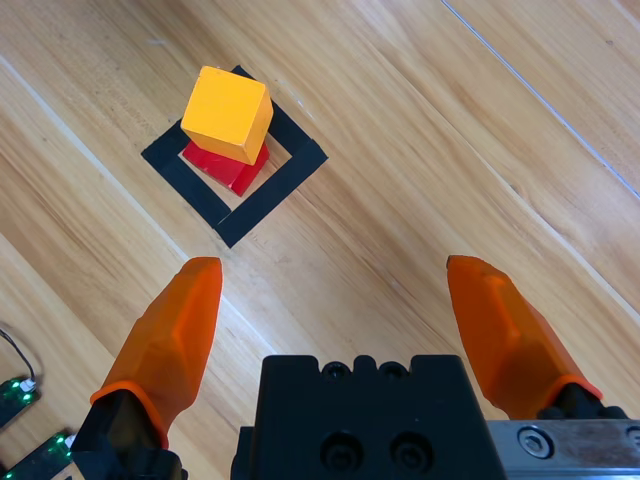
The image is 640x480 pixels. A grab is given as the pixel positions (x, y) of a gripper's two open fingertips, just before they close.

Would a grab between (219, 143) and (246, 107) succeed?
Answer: No

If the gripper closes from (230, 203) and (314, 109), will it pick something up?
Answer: No

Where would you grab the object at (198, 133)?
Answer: [[173, 99], [287, 170]]

